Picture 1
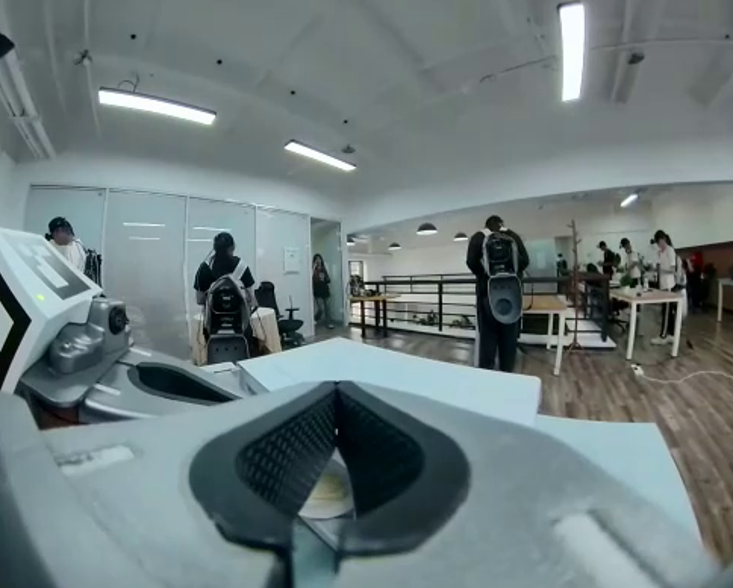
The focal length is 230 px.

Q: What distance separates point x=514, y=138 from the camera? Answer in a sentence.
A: I'd say 8.8 feet.
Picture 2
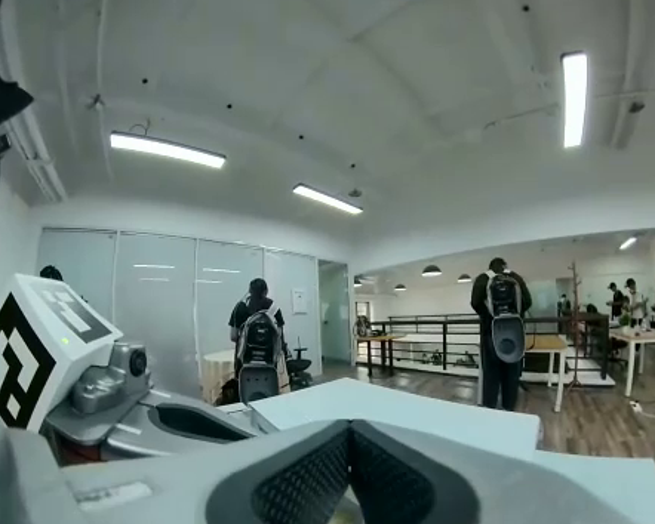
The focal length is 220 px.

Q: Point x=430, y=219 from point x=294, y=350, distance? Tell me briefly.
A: Best guess: 11.0 feet.
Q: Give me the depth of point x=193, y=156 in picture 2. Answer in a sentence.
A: The camera is 7.1 feet from point x=193, y=156 in picture 2.
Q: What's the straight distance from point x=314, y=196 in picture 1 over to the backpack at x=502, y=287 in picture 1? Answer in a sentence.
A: They're about 12.0 feet apart.
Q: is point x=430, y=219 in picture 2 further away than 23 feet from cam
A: no
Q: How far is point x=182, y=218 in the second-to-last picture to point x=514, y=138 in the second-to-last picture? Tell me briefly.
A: Around 16.3 feet.
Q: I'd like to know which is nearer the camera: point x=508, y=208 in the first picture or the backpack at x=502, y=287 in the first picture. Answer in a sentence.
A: The backpack at x=502, y=287 in the first picture is the nearer one.
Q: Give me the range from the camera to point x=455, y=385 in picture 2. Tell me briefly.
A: Estimated at 8.4 feet.
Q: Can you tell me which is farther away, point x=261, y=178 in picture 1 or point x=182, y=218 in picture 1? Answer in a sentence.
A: Point x=261, y=178 in picture 1 sits farther back.
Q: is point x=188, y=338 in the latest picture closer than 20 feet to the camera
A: yes
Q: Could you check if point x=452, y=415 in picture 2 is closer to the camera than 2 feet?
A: yes
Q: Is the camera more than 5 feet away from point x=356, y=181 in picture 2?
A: yes
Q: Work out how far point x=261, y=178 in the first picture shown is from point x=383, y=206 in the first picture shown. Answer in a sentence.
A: That's roughly 7.6 feet.
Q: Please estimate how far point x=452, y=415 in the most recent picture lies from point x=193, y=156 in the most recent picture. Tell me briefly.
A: Around 9.2 feet.
